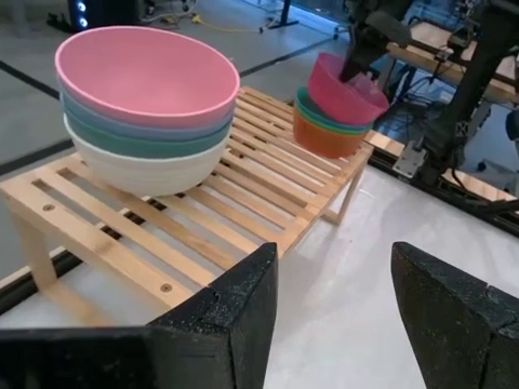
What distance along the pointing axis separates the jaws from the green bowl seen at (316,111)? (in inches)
Approx. 15 inches
